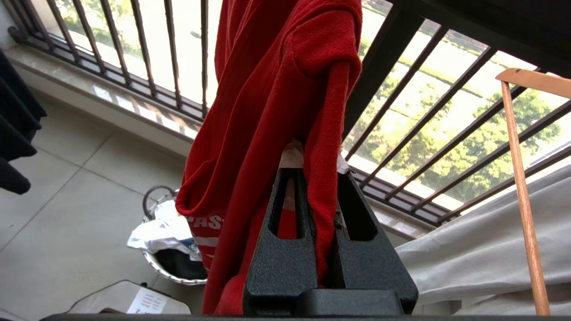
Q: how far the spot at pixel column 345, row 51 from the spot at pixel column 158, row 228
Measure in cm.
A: 101.7
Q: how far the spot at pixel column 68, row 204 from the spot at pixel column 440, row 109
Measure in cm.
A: 150.6
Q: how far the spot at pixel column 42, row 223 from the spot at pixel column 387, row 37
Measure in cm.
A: 147.6
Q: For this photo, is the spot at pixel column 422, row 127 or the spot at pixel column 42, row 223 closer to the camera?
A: spot at pixel column 422, row 127
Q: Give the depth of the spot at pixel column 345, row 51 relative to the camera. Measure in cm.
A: 10.6
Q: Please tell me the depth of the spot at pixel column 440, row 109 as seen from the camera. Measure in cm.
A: 85.4
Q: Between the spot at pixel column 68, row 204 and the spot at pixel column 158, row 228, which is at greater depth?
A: spot at pixel column 68, row 204
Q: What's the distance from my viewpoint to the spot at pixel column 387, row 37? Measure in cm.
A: 75.5
